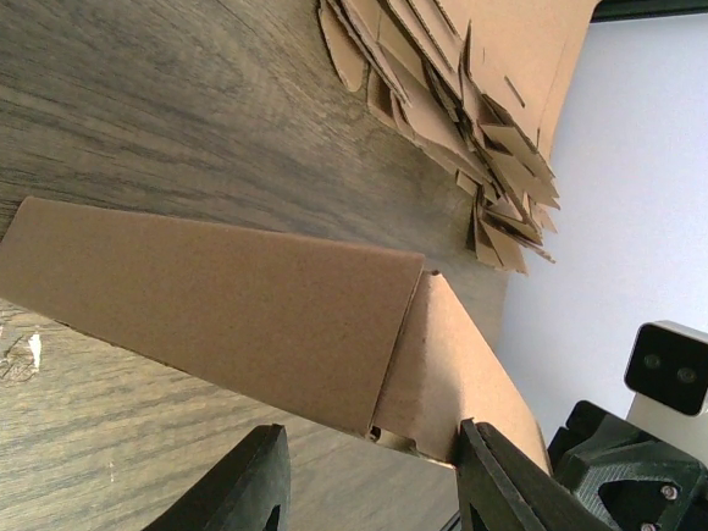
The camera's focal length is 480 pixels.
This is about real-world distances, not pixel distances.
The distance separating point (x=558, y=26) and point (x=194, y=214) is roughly 15.9 in.
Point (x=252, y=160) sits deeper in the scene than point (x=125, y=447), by 1.4 in.
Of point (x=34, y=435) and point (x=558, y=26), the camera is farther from point (x=558, y=26).
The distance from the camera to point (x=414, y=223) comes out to 15.1 in.
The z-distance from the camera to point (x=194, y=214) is 7.9 in.
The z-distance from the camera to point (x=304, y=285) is 3.5 in.
